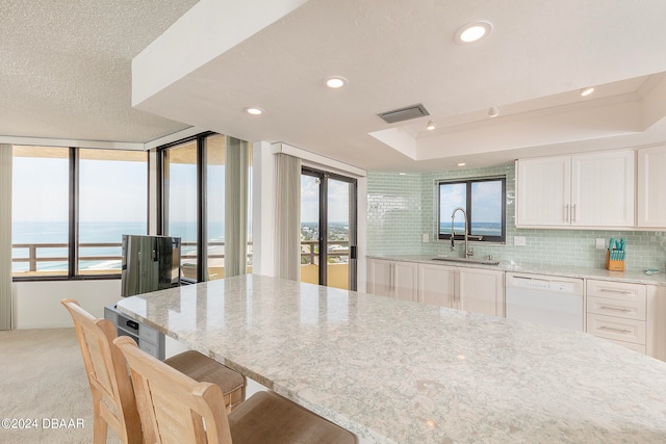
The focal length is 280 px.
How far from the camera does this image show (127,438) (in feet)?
3.65

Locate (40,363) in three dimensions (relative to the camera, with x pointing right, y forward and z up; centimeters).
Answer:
(-297, 286, -143)

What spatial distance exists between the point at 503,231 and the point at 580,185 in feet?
3.23

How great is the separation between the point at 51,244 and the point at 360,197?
4.50 m

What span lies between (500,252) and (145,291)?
4181 millimetres

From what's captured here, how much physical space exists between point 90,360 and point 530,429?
1662 mm

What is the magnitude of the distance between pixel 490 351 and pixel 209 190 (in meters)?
3.08

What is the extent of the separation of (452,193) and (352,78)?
10.6ft

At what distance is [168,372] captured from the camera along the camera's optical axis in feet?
2.17

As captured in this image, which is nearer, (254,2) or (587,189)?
(254,2)

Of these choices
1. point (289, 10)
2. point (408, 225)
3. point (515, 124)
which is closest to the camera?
point (289, 10)

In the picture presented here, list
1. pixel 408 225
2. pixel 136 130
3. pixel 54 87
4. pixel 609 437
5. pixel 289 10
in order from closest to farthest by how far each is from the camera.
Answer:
pixel 609 437 < pixel 289 10 < pixel 54 87 < pixel 136 130 < pixel 408 225

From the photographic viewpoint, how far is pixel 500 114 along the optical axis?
2912 mm

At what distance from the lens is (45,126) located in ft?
10.9

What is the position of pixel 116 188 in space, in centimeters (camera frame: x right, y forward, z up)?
(-318, 414, 49)

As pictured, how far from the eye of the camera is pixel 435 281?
3.63 meters

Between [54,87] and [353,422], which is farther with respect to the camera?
[54,87]

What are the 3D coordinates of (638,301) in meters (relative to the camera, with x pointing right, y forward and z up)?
(2.70, 2.49, -0.70)

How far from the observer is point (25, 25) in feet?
5.11

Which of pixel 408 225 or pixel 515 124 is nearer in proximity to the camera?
pixel 515 124

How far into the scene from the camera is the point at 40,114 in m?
2.95

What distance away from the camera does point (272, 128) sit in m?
2.28

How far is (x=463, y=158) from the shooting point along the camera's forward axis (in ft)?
11.1
